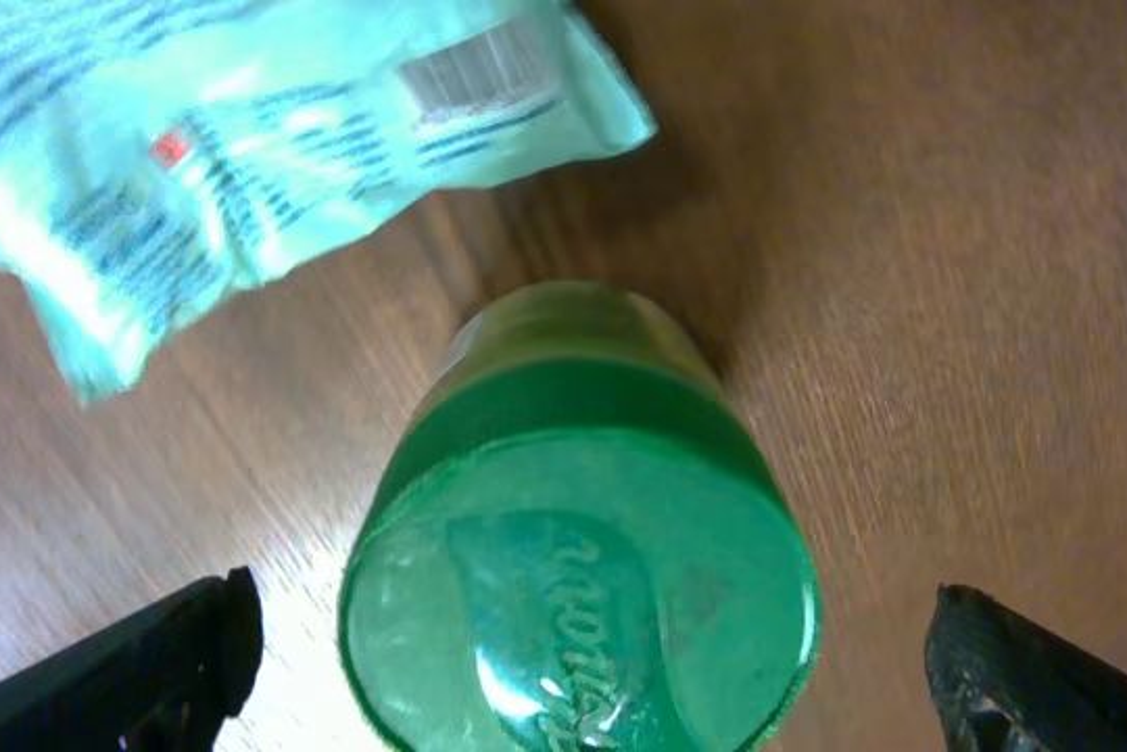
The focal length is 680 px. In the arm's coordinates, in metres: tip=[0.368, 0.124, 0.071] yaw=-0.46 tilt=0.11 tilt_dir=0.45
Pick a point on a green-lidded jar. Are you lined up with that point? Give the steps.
Green-lidded jar: at (579, 592)
Spot straight below the gripper: (574, 622)
Offset right in the image ≈ 0.000 m
Offset up in the image ≈ 0.011 m
Image right, in the arm's axes = (cos(yaw), sin(yaw)) = (cos(-0.46), sin(-0.46)) = (0.896, -0.444)
Image up, in the arm's axes = (-sin(yaw), cos(yaw)) = (0.444, 0.896)
Move = offset right × image right + offset up × image up = 0.000 × (0.896, -0.444) + 0.011 × (0.444, 0.896) = (0.005, 0.010) m
New position = tip + move = (0.368, 0.124) + (0.005, 0.010) = (0.373, 0.134) m
Length of the move = √(0.005² + 0.010²) = 0.011 m
Lined up (within 0.02 m)? 0.011 < 0.02, so yes
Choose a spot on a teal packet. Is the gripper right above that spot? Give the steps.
Teal packet: at (168, 145)
Spot straight below the gripper: (574, 622)
Offset right in the image ≈ -0.068 m
Offset up in the image ≈ 0.063 m
Image right, in the arm's axes = (cos(yaw), sin(yaw)) = (cos(-0.46), sin(-0.46)) = (0.896, -0.444)
Image up, in the arm's axes = (-sin(yaw), cos(yaw)) = (0.444, 0.896)
Move = offset right × image right + offset up × image up = -0.068 × (0.896, -0.444) + 0.063 × (0.444, 0.896) = (-0.033, 0.087) m
New position = tip + move = (0.368, 0.124) + (-0.033, 0.087) = (0.335, 0.211) m
Length of the move = √((-0.033)² + 0.087²) = 0.093 m
Lined up (within 0.02 m)? 0.093 ≥ 0.02, so no
